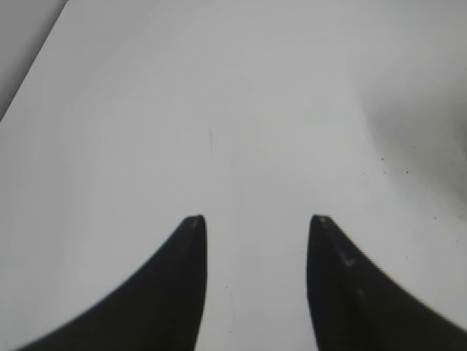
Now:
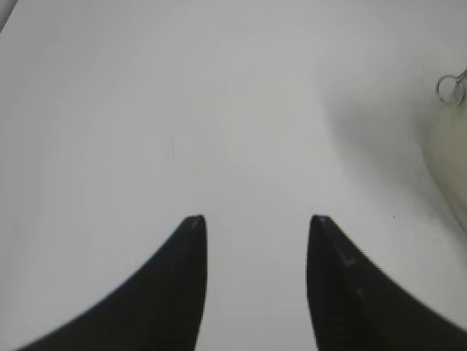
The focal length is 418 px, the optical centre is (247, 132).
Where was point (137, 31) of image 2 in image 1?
[178, 31]
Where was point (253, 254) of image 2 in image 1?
[289, 250]
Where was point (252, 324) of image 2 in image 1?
[287, 318]
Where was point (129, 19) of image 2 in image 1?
[170, 20]
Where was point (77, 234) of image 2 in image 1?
[118, 222]
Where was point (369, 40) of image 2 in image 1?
[410, 42]
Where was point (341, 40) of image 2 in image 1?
[381, 41]
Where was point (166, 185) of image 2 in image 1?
[204, 179]
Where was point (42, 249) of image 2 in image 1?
[85, 235]
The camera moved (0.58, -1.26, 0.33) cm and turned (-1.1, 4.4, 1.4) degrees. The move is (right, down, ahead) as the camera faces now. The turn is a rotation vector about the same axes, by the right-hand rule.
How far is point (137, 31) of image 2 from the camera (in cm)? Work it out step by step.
Same point in image 1: (178, 31)
Lens distortion: small
With the camera's turn undone = (178, 31) rotated by (1.1, -4.4, -1.4) degrees = (141, 23)
Disparity in y = 23 - 31 = -8 px, too small to triangulate
Estimated depth ≈ 60.8 cm
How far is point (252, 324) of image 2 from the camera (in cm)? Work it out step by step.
Same point in image 1: (287, 318)
Lens distortion: small
With the camera's turn undone = (287, 318) rotated by (1.1, -4.4, -1.4) degrees = (259, 307)
Disparity in y = 307 - 324 = -17 px
Pixels from centre = 307 - 132 = 175 px
Depth = (focal length × move down - pixels from centre × move ahead) / disparity = (418 × (-1.26) - 175 × 0.33) / (-17) = (-526.68 - 57.75) / (-17) = -584.43 / (-17) = 34.4 cm
